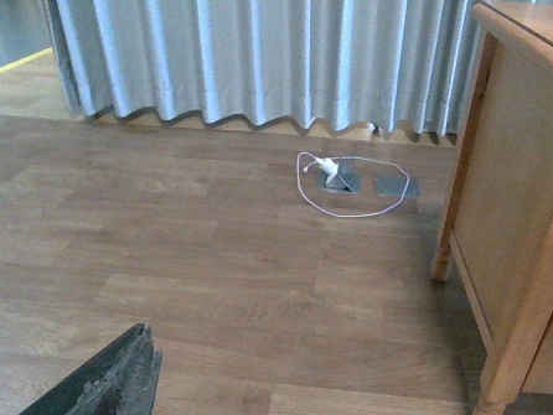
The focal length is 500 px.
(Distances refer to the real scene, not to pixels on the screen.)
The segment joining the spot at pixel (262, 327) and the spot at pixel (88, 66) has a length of 1.17 m.
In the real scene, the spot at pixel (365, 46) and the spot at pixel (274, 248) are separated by 0.79 m, point to point.
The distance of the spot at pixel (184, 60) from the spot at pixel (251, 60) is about 0.22 m.
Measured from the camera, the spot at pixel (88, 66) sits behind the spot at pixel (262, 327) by 0.77 m.
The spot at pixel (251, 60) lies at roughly 1.58 m from the camera.
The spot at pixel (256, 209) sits 1.25 m from the camera.
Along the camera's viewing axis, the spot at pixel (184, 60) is 1.62 m out.
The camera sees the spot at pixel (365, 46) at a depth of 1.55 m.
